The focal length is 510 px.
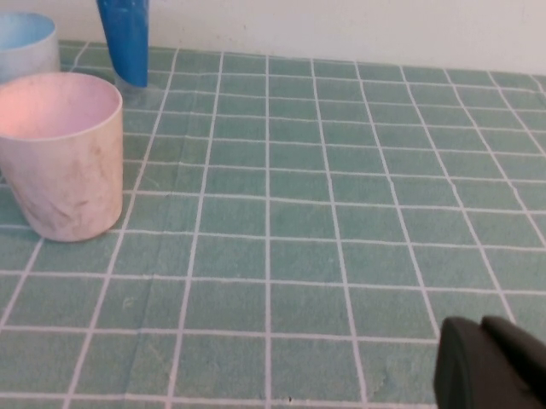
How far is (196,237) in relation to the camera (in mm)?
327

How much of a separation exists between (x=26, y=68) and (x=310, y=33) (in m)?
0.300

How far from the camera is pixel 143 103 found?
440 mm

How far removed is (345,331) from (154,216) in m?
0.143

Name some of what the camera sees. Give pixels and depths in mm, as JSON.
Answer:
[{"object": "pink cup", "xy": [61, 153], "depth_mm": 272}]

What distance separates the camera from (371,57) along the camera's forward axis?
549 mm

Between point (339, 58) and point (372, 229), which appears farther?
point (339, 58)

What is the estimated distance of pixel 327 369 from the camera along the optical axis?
264 millimetres

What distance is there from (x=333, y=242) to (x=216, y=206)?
8.2 centimetres

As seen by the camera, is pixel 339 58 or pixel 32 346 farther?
pixel 339 58

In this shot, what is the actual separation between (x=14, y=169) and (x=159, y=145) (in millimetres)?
143

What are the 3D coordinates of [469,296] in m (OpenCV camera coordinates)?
(0.121, 0.051, 0.310)

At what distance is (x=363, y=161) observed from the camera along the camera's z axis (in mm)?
407

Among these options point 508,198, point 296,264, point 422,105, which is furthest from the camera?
point 422,105

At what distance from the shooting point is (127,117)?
428 millimetres

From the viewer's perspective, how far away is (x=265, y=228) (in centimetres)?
33.8

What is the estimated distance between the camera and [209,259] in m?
0.314

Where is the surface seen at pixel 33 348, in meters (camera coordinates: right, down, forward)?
(-0.116, 0.069, 0.259)
